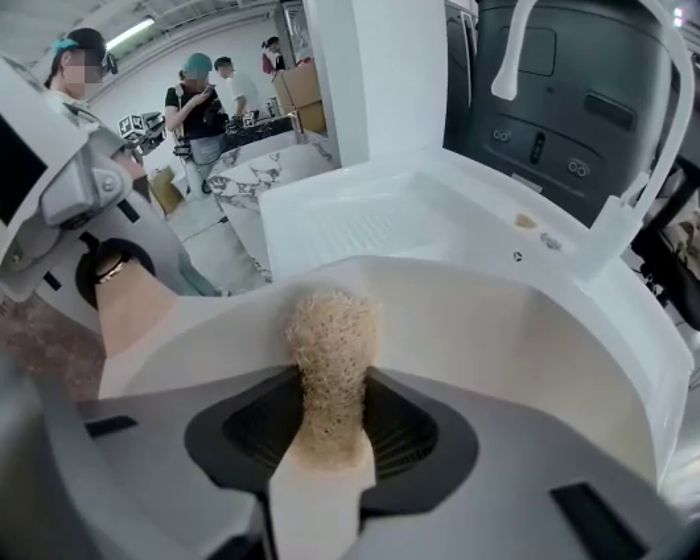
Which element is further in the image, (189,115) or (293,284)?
(189,115)

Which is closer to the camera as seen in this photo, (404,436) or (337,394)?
(404,436)

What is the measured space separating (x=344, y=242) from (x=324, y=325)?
9.13 inches

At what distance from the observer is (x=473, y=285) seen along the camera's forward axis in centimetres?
11.3

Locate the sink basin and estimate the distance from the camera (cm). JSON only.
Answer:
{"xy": [379, 227], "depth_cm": 35.0}

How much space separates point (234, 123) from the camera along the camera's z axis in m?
1.10

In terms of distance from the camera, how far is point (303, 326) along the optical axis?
3.82 inches

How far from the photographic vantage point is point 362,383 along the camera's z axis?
0.09m

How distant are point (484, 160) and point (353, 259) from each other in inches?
26.85

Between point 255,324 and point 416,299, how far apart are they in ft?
0.31

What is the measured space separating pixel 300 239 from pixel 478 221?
31.0 centimetres

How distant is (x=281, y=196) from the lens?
36.6 centimetres

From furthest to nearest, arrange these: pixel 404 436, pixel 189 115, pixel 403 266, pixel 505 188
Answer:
pixel 189 115, pixel 505 188, pixel 403 266, pixel 404 436

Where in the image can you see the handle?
[135,312]

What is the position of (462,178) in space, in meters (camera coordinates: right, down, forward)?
(0.236, -0.206, 0.357)

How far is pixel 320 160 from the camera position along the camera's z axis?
0.65 meters

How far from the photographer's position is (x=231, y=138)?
1027 millimetres

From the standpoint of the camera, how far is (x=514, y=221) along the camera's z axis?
0.911 feet

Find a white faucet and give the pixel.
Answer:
(682, 66)

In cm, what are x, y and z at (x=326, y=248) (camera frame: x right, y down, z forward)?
(-3.4, -4.6, 29.3)

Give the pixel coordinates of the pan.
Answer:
(513,321)
